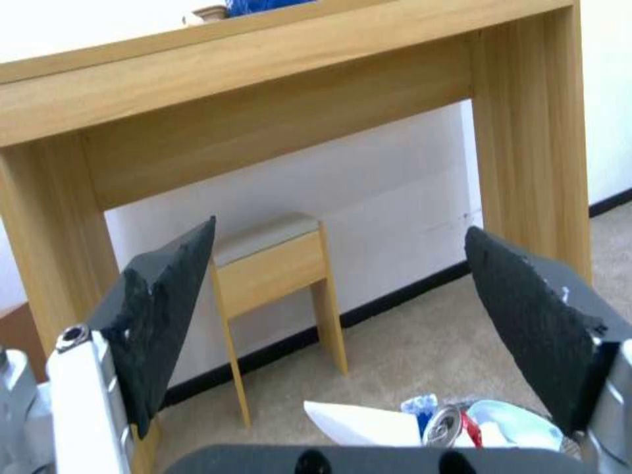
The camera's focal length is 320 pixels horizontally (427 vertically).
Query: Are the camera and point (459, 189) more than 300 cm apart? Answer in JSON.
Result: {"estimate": false}
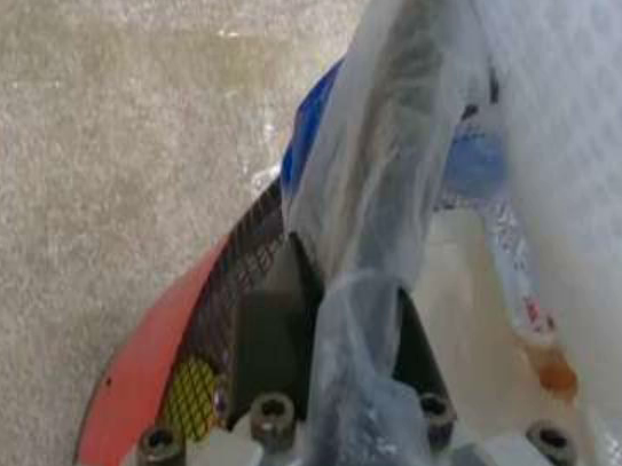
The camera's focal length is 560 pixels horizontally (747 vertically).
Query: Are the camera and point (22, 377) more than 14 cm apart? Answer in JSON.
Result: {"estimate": true}
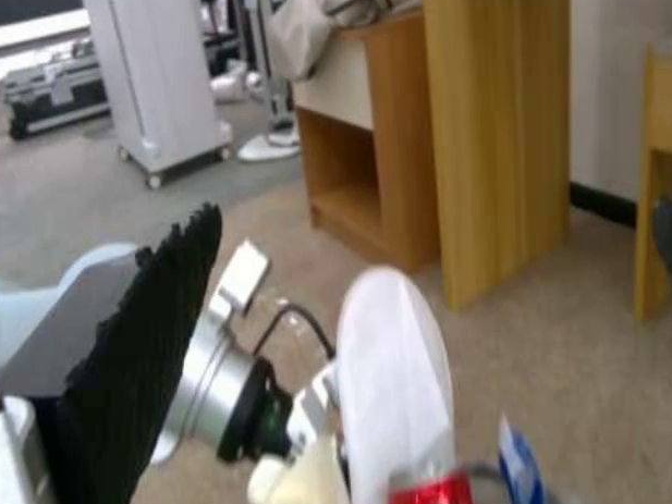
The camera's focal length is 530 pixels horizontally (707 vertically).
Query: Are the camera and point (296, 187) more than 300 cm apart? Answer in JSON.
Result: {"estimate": false}
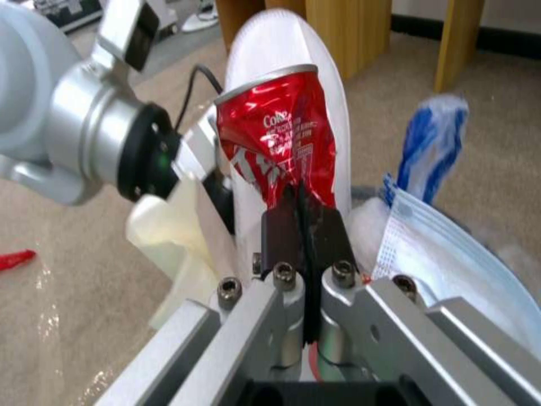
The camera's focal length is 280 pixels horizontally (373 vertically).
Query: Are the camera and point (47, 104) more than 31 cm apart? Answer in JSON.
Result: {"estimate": false}
